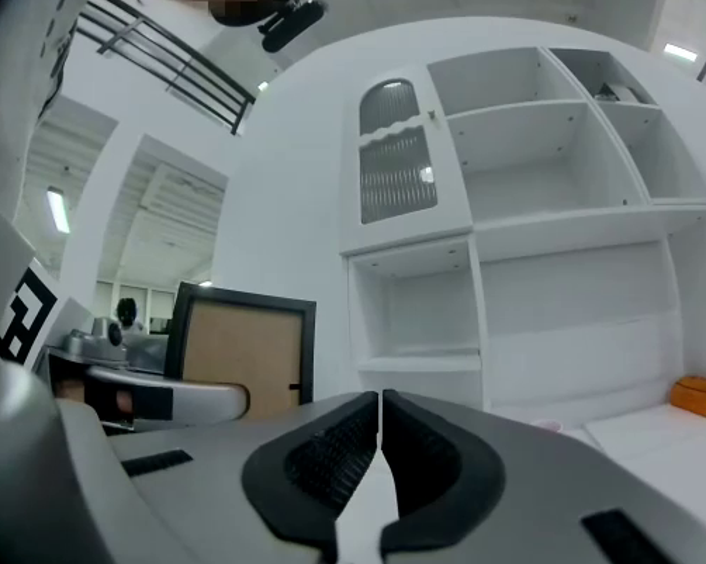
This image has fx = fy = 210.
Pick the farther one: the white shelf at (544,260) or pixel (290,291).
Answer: Pixel (290,291).
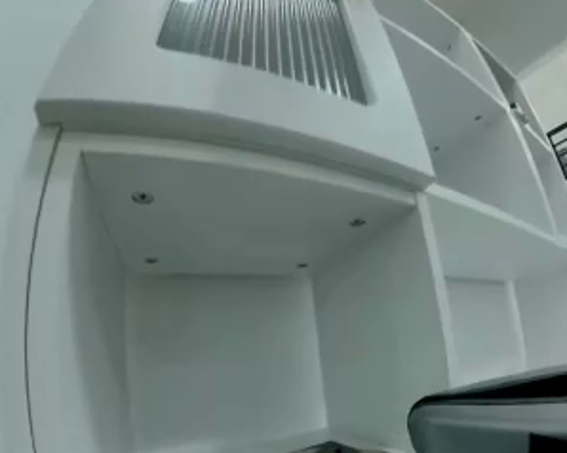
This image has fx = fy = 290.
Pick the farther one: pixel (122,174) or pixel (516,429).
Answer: Pixel (122,174).
